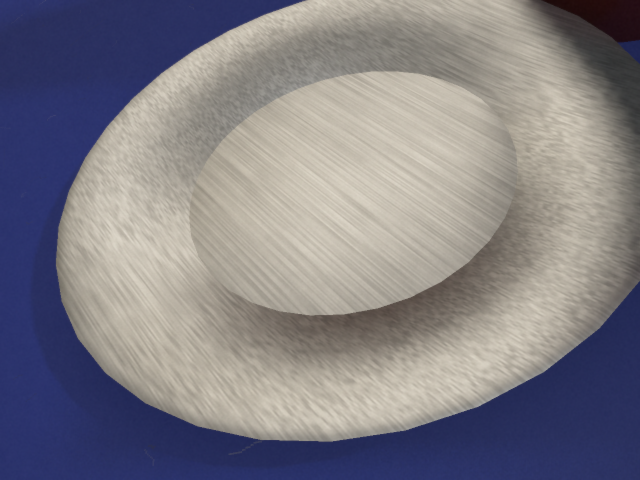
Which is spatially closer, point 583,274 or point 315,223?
point 583,274

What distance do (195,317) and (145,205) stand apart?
6.4 centimetres

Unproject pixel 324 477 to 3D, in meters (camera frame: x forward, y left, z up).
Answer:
(0.176, -0.001, -0.066)

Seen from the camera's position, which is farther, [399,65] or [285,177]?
[399,65]

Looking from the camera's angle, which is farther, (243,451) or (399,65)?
(399,65)

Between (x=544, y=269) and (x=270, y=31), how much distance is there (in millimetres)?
181

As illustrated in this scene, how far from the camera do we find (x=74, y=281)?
22.3 cm

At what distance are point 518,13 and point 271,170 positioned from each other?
122mm

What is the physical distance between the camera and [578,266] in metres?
0.183

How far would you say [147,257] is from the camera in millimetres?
232

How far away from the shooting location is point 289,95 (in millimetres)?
285

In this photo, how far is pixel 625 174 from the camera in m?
0.199

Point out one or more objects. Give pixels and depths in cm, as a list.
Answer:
- plate [358, 215]: 22.9 cm

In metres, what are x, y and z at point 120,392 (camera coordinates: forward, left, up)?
(0.210, 0.066, -0.050)

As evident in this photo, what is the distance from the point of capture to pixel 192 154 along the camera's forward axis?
0.887 feet

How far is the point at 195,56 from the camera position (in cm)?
29.9

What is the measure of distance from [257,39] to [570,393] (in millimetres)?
211

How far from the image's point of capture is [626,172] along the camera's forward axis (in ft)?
0.653
